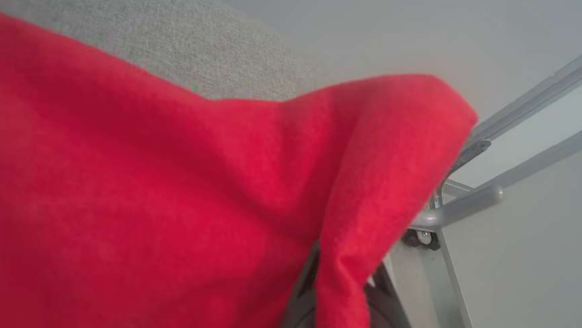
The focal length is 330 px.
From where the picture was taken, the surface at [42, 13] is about 6.5 inches away.
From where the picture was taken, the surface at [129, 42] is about 7.1 inches away.
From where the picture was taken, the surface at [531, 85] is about 25.4 inches away.
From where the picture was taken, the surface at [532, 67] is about 23.9 inches away.
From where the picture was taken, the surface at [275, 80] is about 9.2 inches away.
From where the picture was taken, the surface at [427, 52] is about 23.3 inches away.
